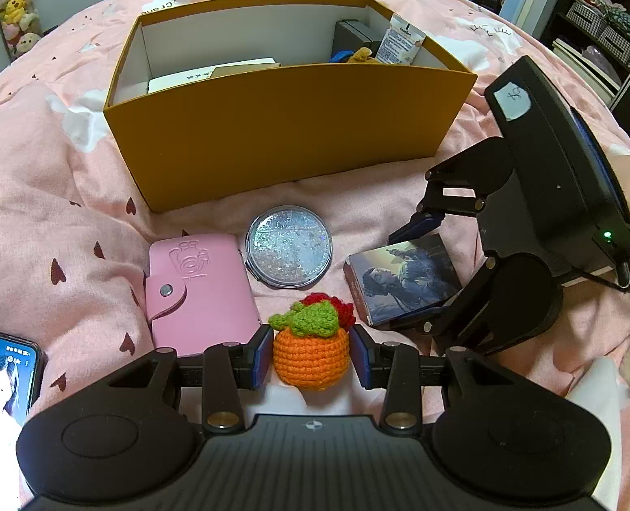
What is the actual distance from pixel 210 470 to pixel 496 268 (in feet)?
0.549

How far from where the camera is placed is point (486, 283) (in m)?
0.157

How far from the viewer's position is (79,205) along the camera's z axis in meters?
0.167

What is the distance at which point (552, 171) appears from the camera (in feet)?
0.260

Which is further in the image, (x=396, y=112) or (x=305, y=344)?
(x=396, y=112)

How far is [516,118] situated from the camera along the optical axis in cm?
9.6

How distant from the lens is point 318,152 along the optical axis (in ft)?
0.808

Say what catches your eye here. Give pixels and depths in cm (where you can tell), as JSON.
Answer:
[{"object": "lit phone", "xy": [7, 374]}, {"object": "picture card box", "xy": [405, 277], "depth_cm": 23.1}, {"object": "yellow box", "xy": [271, 123], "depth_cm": 20.1}, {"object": "round glitter mirror", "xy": [290, 245]}, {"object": "pink card wallet", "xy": [198, 289], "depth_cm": 20.4}, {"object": "crocheted orange toy", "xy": [312, 350], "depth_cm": 13.5}]

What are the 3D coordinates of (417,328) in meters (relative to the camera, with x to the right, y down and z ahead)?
(0.078, 0.055, 0.218)

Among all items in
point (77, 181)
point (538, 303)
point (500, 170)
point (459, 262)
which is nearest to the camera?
point (538, 303)

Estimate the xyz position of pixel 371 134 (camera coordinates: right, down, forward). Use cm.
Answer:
(4.9, -10.5, 24.5)

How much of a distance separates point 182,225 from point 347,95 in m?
0.170

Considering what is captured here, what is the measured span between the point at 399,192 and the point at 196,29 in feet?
0.998

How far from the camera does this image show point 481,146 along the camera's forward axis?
17.5cm

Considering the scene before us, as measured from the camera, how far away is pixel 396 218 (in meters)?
0.266

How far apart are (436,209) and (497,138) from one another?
0.072 m

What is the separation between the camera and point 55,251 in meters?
0.128
